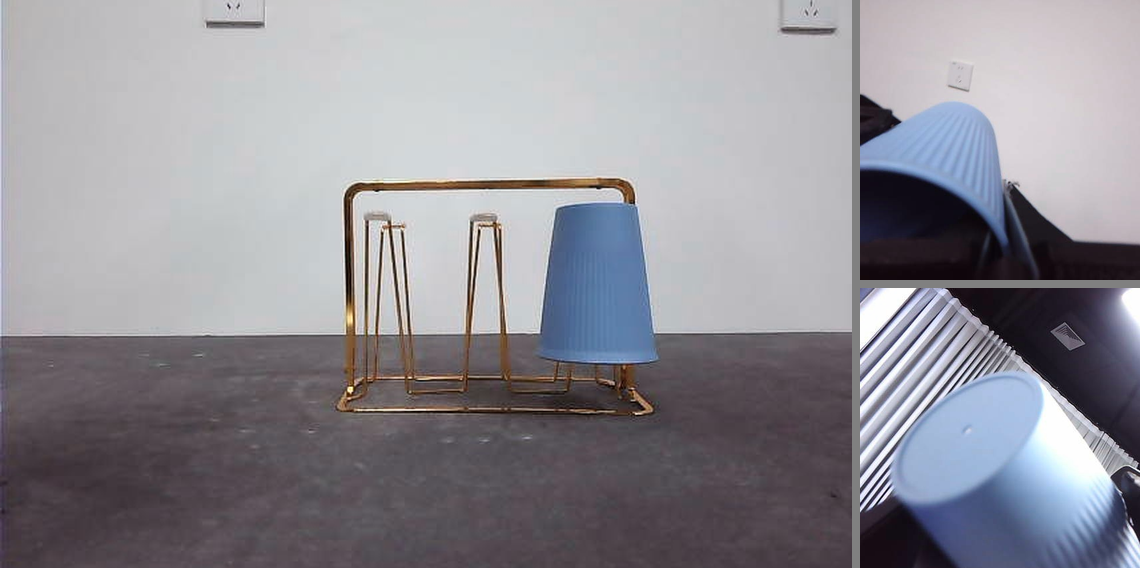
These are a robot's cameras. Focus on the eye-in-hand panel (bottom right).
What's the depth to the pale blue ribbed cup seen at (986, 463)? Roughly is fine.
9 centimetres.
What's the depth to point (1063, 464)? Roughly is fine.
9 centimetres.
What's the depth to point (941, 293)? Roughly is fine.
297 centimetres.
What's the depth to point (1121, 501)? Roughly is fine.
11 centimetres.
What's the depth to point (933, 496)? Roughly is fine.
9 centimetres.
What's the depth to point (1094, 488)? Roughly is fine.
10 centimetres.
